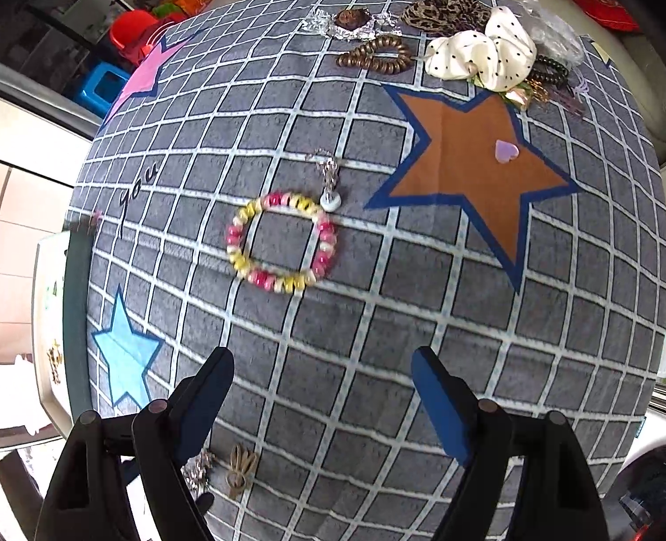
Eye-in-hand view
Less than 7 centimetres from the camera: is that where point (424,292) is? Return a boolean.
False
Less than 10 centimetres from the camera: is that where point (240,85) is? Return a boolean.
False
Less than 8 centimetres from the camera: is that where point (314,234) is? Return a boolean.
False
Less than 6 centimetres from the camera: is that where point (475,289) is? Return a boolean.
False
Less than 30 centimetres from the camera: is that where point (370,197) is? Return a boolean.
True
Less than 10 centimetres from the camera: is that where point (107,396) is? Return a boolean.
False
